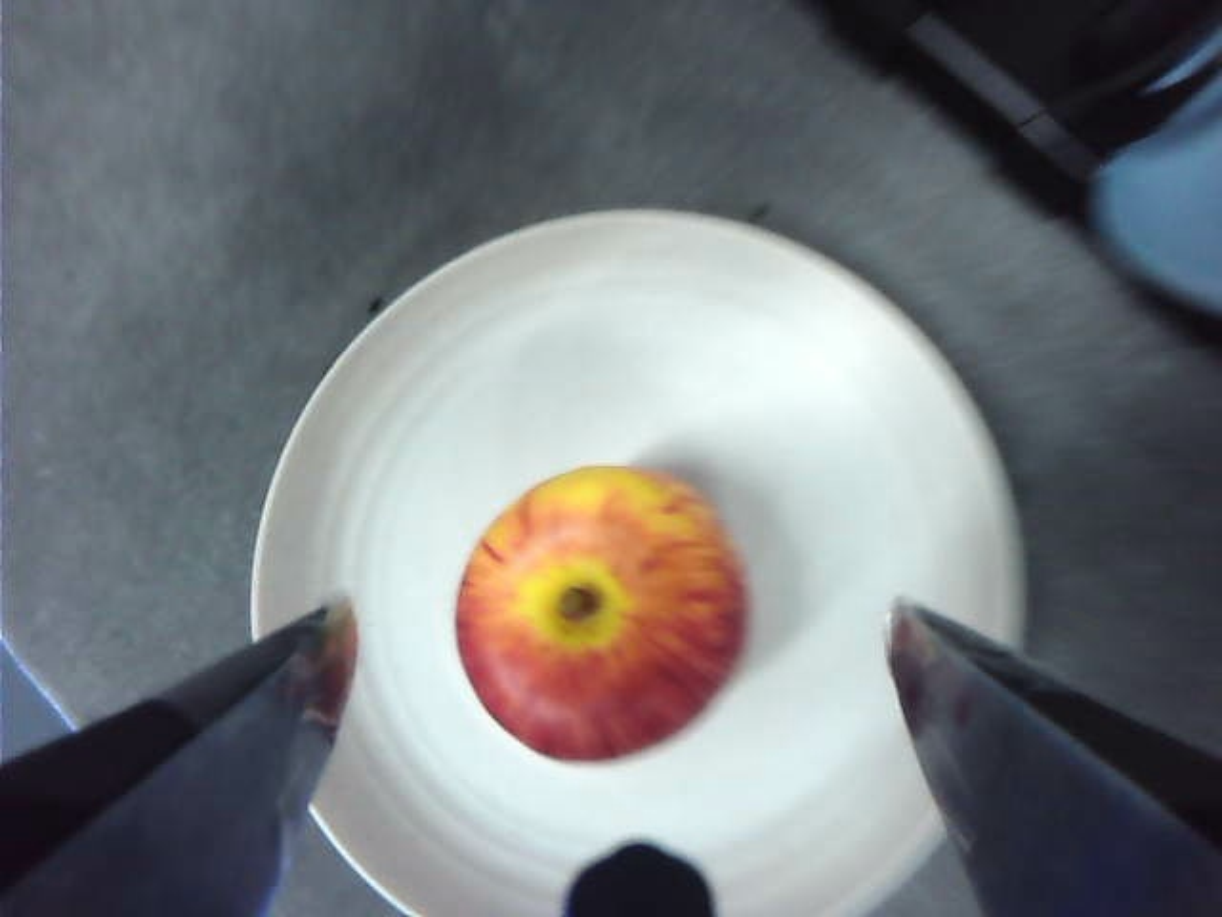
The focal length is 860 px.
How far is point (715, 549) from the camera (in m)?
0.19
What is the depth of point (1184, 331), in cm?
24.6
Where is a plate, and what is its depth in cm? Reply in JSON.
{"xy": [701, 348], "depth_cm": 24.9}
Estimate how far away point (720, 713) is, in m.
0.24
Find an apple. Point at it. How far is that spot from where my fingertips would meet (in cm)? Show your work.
Where the fingertips would meet: pixel (625, 622), depth ≈ 13.4 cm
Apple: pixel (600, 621), depth ≈ 18.1 cm
Ahead = object depth - fingertip depth = 18.1 - 13.4 = 4.7 cm
Right of the fingertips ≈ -0.5 cm
Down from the fingertips ≈ 0.9 cm
Distance = √(ahead² + right² + down²) = √(4.7² + (-0.5)² + 0.9²) = 4.8 cm
